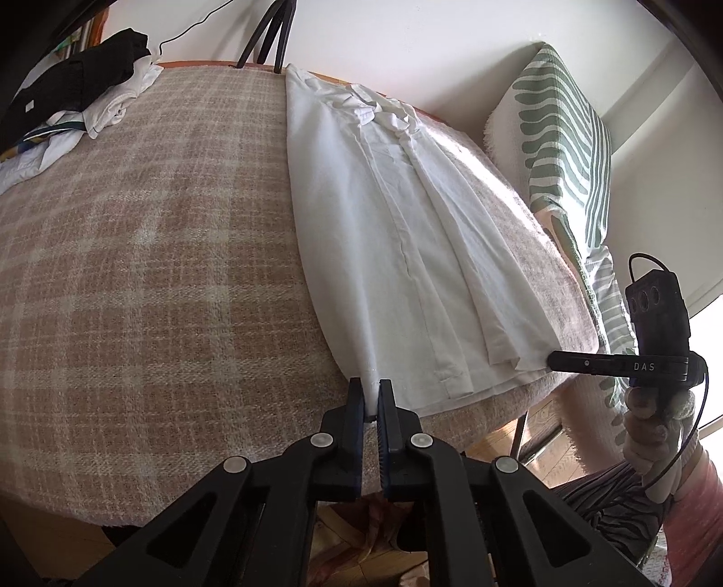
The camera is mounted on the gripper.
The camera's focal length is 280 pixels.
Input: Does the gap between the lens and the spot at 323,336 exceed 30 cm? Return a boolean.
Output: False
Input: Is the distance from the camera to the spot at 145,295 greater than the distance to the spot at 483,319? Return a boolean.
Output: False
Input: What is the direct line distance between the spot at 520,423 and the spot at 400,432?
Output: 65.3 cm.
Input: So how far away from us is the spot at 304,365 in this picture?
Output: 13.3 cm.
Input: Depth to the spot at 520,423, please.
Output: 56.7 cm.
Input: Tell me the distance between the camera and the spot at 387,284.
Output: 17.4 cm.
Input: How far back from the lens is the spot at 400,432?
Output: 8.4 cm.
